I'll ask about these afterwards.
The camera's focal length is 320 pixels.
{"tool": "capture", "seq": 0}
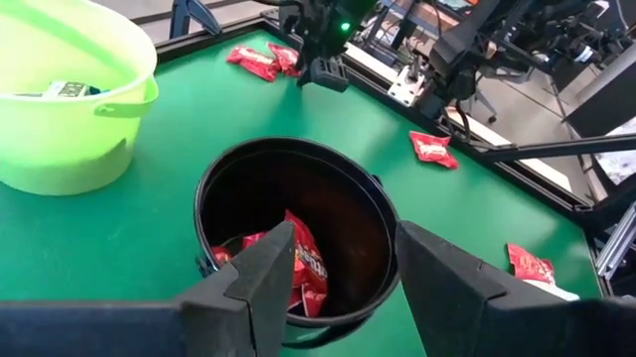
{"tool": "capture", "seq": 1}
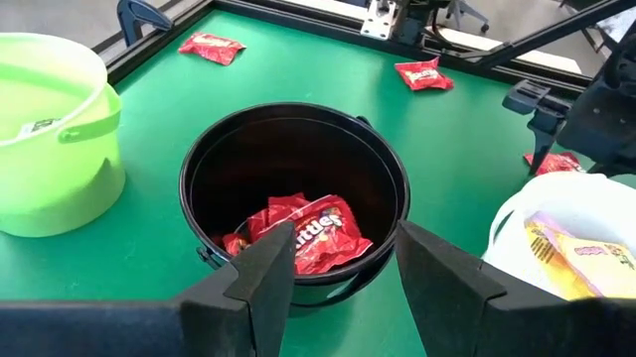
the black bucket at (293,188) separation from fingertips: 19 centimetres
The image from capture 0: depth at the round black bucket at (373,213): 26 centimetres
